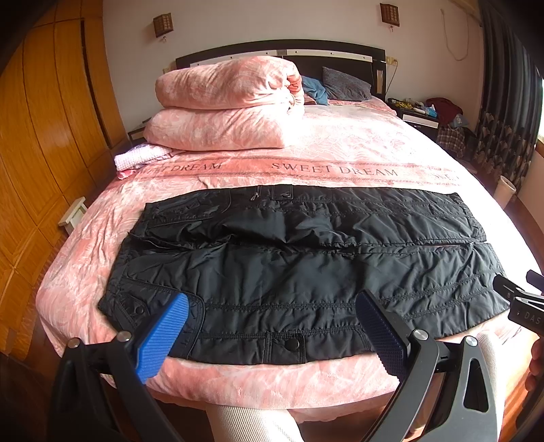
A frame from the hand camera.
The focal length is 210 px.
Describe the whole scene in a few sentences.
A black jacket is spread out on a bed with pink bedding in a bedroom, with a folded pink duvet and pillows near the dark headboard. Wooden panelling stands on the left, and dark curtains and a cluttered bedside table are on the right. Black gripper arms reach in from the bottom and right edges of the view.
How far back from the lens is the pink bed near [357, 160]? Measure in centimetres. A rough figure will do.
65 centimetres.
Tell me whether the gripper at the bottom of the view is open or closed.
The grippers at the bottom are open.
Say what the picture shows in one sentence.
The picture shows a black garment laid flat on a pink bed, with black grippers in the foreground.
Work out how far point [358, 393] is from the camera's viewpoint. Measure in centimetres. A rough figure will do.
20 centimetres.
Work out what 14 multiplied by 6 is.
14 multiplied by 6 is 84.
what is distance of the headboard near [279, 51] to the camera
Measure in centimetres. A rough figure will do.
130 centimetres.
